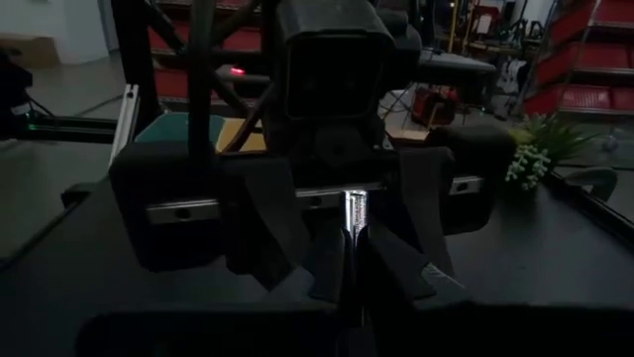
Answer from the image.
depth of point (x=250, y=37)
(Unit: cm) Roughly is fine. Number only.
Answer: 226
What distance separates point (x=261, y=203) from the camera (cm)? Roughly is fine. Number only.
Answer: 12
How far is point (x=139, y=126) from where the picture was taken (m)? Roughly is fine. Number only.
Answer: 0.53
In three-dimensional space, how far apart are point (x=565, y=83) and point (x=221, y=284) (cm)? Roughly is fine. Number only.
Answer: 332
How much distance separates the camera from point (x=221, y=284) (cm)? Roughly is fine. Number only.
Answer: 30
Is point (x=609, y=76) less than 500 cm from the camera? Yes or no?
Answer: Yes
